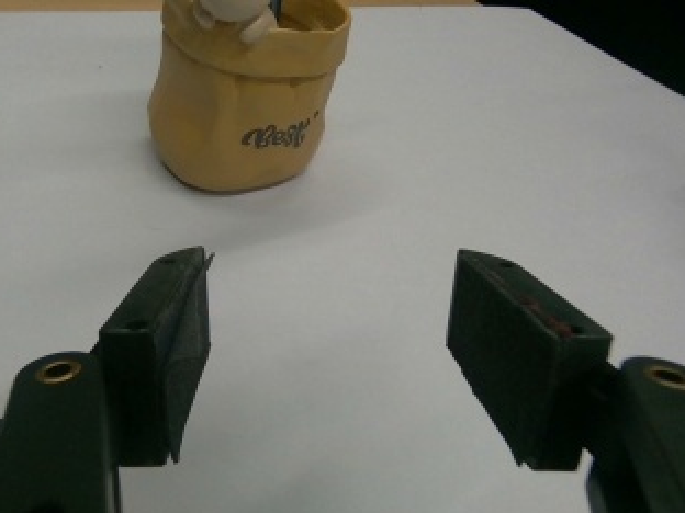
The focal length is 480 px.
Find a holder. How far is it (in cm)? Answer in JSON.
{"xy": [251, 93], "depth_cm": 19.0}
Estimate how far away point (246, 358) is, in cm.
16.8
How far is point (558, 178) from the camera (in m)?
0.316
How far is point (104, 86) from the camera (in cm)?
26.8
